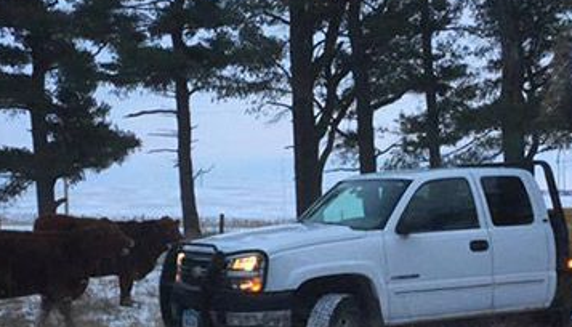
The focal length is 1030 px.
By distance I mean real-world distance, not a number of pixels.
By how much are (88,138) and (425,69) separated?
38.9ft

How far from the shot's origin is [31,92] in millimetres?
33670

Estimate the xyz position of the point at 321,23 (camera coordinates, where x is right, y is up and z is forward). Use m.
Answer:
(1.01, 3.99, 29.61)

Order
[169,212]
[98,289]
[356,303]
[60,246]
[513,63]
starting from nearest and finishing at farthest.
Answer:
[356,303] < [60,246] < [98,289] < [513,63] < [169,212]

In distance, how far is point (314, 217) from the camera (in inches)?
440

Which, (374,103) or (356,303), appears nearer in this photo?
(356,303)

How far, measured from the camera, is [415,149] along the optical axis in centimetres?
2962

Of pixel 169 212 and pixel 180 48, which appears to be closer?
pixel 180 48

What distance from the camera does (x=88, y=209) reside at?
204 feet

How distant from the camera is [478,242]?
10.6 m

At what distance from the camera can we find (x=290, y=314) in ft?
31.2

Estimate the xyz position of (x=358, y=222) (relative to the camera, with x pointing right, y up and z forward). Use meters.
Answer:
(0.73, -0.60, 10.44)

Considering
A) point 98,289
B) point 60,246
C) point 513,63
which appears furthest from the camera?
point 513,63

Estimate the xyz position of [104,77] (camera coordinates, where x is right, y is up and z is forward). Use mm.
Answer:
(-5661, 2672, 32346)

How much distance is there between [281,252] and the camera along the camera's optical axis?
9602 millimetres

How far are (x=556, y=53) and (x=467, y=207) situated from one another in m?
2.47

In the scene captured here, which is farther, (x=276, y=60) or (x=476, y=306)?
(x=276, y=60)

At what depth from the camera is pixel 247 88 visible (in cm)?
3030

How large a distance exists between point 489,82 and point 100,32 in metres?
12.0

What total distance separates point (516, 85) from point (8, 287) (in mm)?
18076

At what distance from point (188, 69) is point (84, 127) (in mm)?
5462

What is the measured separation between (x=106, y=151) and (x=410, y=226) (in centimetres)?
2514

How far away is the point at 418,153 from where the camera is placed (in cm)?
2978
